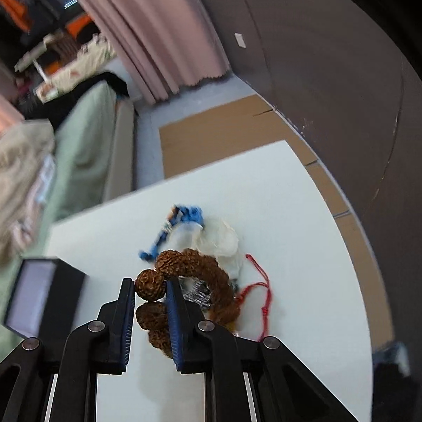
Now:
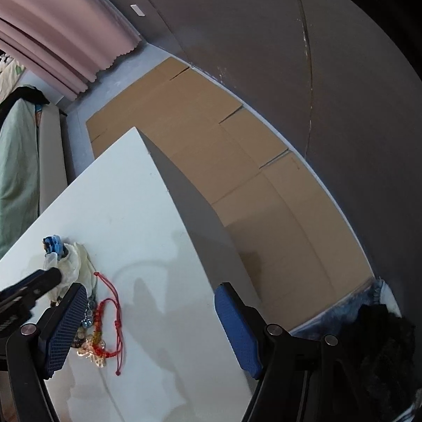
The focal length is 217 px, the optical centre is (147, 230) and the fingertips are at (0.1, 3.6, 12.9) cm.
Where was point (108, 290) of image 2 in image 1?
[259, 275]
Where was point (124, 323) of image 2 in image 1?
[270, 313]
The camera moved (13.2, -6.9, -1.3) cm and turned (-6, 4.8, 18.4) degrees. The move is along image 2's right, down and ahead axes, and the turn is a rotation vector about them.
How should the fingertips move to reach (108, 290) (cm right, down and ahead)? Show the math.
In image 1: (259, 275)
Lens distortion: too large to triangulate
Depth ≈ 21.2 cm
Right of the camera ≈ -4.0 cm
Down from the camera ≈ 6.1 cm
From the fingertips = (right, down, depth) − fingertips = (-4.0, 6.1, 21.2) − (0.1, 3.6, 12.9) = (-4.1, 2.5, 8.3) cm
Is that point where the fingertips would close? no
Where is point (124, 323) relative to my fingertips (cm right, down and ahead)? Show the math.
In image 1: (270, 313)
Lens distortion: too large to triangulate
Depth ≈ 19.2 cm
Right of the camera ≈ -2.3 cm
Down from the camera ≈ 8.9 cm
From the fingertips = (right, down, depth) − fingertips = (-2.3, 8.9, 19.2) − (0.1, 3.6, 12.9) = (-2.4, 5.3, 6.3) cm
Is that point where the fingertips would close? no
